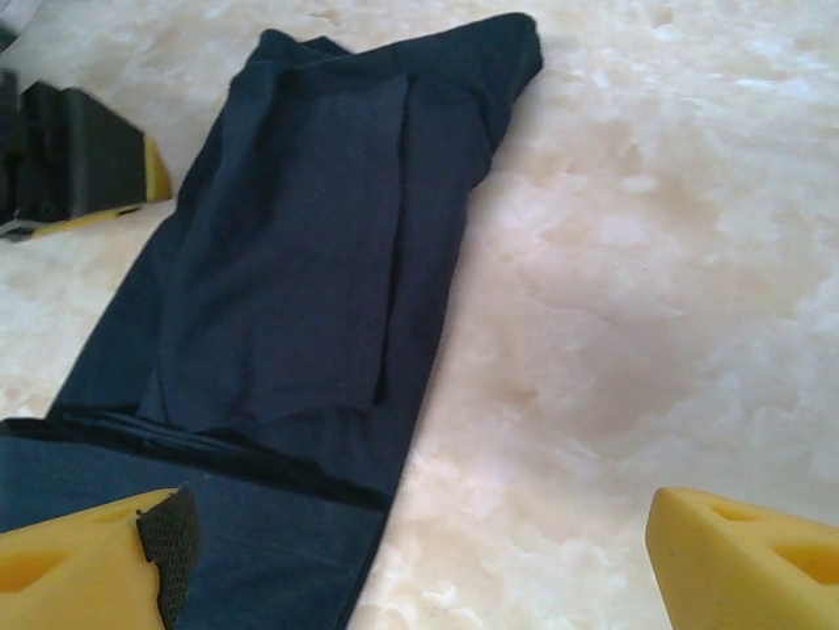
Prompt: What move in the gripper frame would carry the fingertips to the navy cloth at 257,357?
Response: left 7.7 centimeters, then down 5.0 centimeters, then forward 14.5 centimeters

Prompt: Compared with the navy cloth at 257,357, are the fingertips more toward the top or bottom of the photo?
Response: bottom

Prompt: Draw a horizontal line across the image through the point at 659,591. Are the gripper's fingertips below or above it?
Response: above

